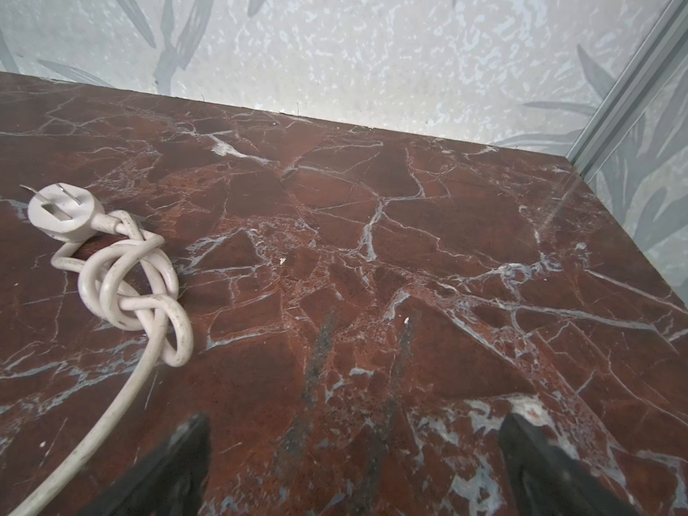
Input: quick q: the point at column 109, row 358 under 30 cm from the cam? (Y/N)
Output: Y
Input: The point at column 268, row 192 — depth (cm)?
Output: approx. 27.8 cm
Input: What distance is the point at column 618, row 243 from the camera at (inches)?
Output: approx. 11.3 in
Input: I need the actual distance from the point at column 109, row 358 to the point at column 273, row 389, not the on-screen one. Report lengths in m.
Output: approx. 0.095 m
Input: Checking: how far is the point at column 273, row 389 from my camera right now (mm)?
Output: approx. 165 mm
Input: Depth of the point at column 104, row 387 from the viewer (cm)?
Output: approx. 15.9 cm
